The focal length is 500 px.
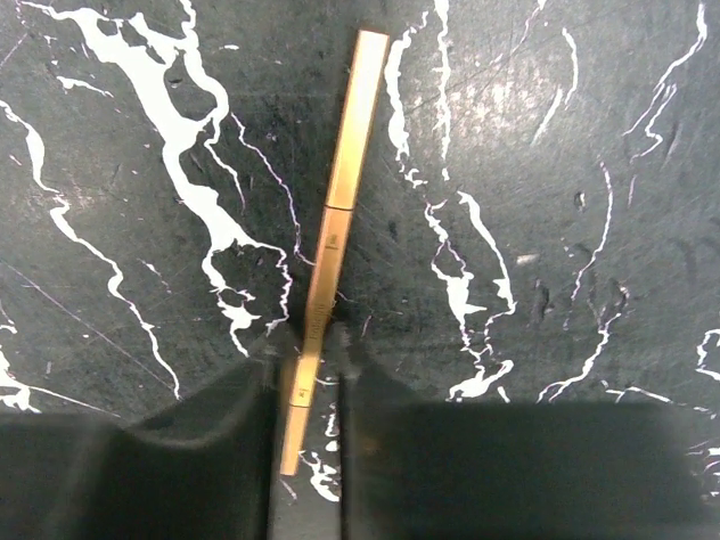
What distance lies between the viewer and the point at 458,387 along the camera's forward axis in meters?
0.17

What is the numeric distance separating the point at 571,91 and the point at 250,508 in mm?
106

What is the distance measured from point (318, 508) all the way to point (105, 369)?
106 millimetres

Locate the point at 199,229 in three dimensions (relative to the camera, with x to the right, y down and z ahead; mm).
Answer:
(-43, -11, 129)

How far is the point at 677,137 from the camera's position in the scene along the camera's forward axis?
0.12 metres

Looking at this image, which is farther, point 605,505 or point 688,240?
point 688,240

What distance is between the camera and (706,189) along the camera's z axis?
0.13m

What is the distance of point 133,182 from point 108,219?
14 mm

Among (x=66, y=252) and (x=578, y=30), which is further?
(x=66, y=252)

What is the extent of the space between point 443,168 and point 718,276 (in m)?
0.09

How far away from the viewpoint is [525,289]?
0.474 ft

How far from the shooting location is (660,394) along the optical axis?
0.17m

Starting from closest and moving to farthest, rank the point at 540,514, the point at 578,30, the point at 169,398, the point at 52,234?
the point at 540,514 < the point at 578,30 < the point at 52,234 < the point at 169,398

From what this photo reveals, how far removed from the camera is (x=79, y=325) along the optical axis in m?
0.15

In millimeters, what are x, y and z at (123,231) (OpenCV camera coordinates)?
(-63, -10, 128)

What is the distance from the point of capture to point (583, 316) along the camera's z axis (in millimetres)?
151

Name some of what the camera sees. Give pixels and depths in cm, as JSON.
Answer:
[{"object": "stick", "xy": [342, 179], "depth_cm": 12.1}]

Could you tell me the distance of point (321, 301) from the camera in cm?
14.3
